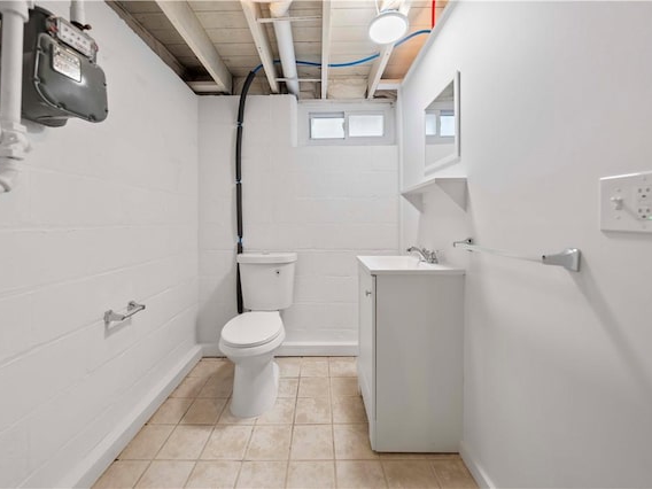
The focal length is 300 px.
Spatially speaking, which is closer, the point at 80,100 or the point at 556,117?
the point at 556,117

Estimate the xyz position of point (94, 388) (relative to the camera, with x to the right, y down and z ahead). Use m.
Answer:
(-1.01, 0.63, 1.28)

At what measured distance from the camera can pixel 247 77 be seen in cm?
235

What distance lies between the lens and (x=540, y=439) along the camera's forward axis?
94cm

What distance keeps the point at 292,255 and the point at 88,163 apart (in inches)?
54.2

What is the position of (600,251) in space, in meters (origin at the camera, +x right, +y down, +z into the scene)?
(0.63, 0.02, 0.72)

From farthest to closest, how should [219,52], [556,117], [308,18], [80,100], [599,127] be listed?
[219,52], [308,18], [80,100], [556,117], [599,127]

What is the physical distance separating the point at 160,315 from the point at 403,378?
4.82ft

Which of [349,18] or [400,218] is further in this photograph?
[400,218]

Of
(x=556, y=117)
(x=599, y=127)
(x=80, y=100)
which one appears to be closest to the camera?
(x=599, y=127)

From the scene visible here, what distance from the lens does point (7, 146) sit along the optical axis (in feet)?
2.50

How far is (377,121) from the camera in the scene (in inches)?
104

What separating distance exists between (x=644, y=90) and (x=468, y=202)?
74 centimetres

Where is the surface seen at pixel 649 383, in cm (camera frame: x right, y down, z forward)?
(64, 28, 63)

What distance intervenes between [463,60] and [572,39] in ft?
2.23

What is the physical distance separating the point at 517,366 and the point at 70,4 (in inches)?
81.1

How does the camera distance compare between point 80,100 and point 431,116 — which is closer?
point 80,100

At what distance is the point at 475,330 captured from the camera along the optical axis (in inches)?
51.5

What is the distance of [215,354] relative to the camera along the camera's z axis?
95.4 inches

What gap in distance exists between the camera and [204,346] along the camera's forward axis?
2.42m

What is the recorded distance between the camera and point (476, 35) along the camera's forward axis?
1265mm

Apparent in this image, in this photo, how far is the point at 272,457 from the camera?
1412mm

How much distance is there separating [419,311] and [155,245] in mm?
1537
